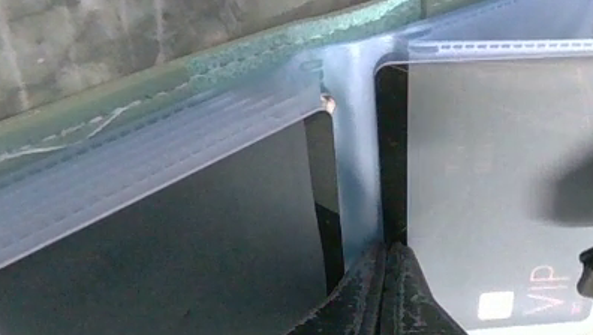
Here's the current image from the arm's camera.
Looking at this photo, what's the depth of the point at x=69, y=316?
0.101 metres
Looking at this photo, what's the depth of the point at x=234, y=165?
0.108 metres
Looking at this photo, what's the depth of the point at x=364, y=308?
0.102 metres
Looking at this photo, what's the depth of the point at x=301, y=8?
0.110 metres
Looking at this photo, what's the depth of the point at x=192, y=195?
0.105 metres
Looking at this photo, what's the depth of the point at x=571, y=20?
0.135 metres
